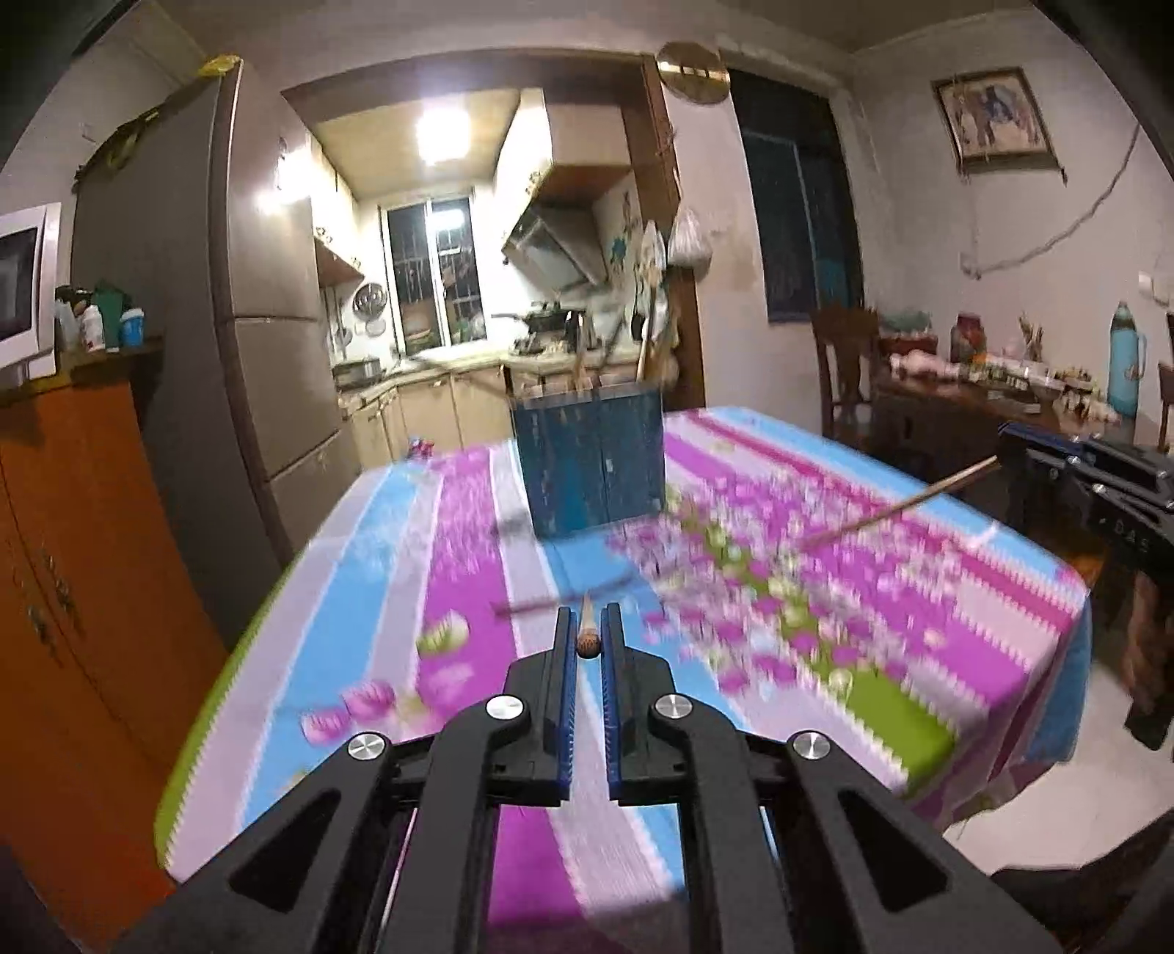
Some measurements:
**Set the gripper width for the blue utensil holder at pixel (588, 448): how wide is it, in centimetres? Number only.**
14.3

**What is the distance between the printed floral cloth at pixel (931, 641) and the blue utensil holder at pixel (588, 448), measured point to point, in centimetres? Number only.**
34.0

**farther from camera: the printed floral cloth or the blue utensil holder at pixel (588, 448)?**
blue utensil holder

